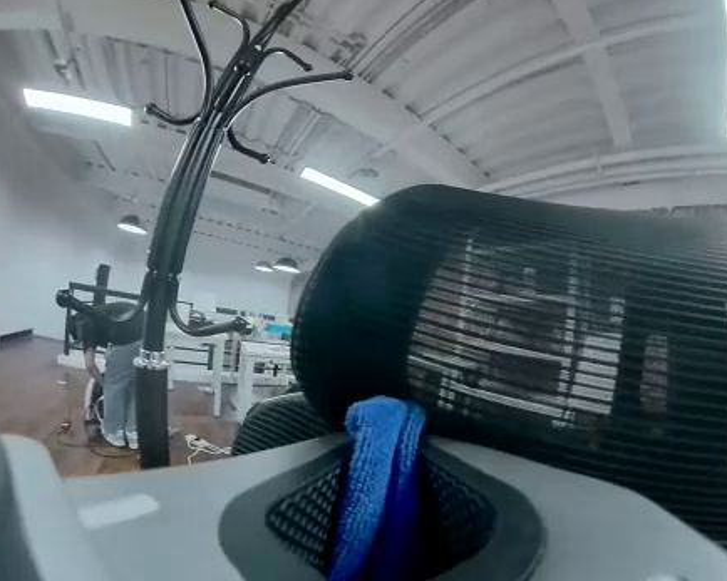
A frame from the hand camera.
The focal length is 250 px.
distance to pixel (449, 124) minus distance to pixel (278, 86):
176 cm
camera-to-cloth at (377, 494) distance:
7 cm
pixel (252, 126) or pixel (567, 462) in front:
pixel (567, 462)
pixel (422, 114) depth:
206 cm
